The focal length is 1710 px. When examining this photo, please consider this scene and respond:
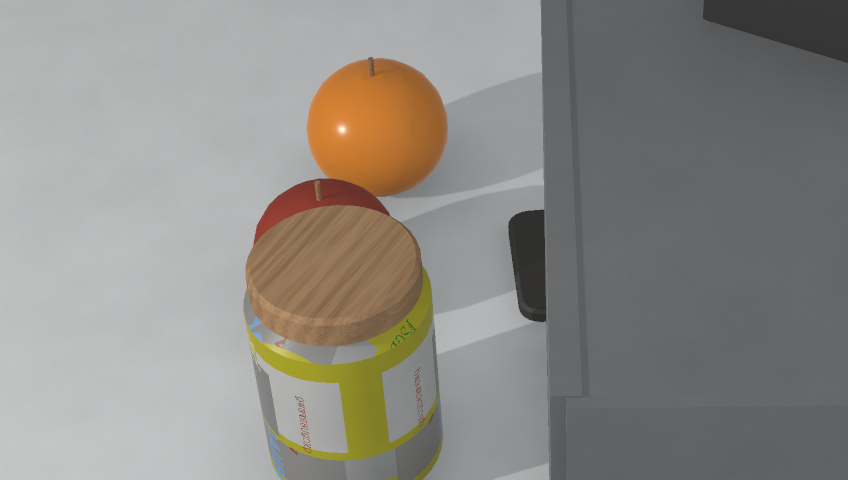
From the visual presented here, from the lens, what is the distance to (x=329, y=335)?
65.3 cm

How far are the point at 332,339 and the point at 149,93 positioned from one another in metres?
0.342

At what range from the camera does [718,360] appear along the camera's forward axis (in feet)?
1.314

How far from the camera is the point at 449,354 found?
0.788 metres

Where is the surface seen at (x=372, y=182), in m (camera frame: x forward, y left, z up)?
(0.843, 0.025, 0.028)

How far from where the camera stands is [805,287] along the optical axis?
0.417m

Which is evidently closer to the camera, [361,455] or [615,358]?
[615,358]

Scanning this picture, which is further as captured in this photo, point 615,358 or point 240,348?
point 240,348

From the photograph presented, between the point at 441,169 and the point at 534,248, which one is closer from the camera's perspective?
the point at 534,248

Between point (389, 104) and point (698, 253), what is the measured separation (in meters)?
0.418

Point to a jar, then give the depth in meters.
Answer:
(344,347), 0.660 meters

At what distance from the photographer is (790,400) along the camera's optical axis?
0.390 metres

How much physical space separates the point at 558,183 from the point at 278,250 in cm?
24.8

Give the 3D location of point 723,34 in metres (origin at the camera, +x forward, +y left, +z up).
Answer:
(0.497, -0.087, 0.060)

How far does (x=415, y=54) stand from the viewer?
96.5 cm

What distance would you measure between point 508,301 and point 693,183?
36.8 cm

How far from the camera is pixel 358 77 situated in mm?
842

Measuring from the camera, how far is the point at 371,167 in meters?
0.836
